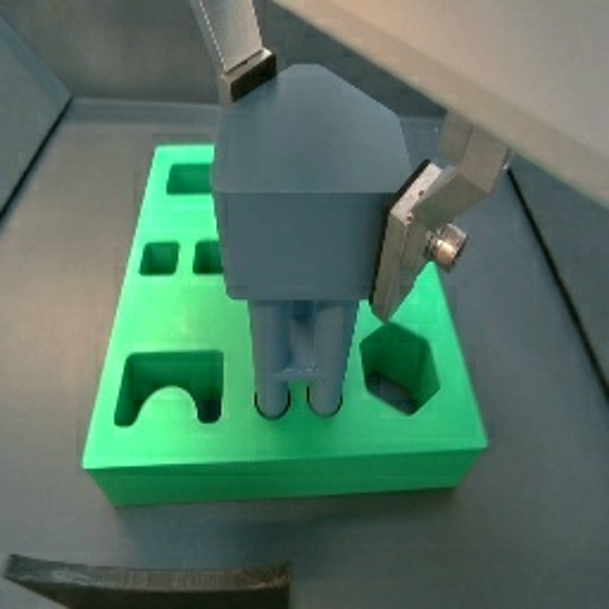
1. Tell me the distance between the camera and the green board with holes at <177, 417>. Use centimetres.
21.5 centimetres
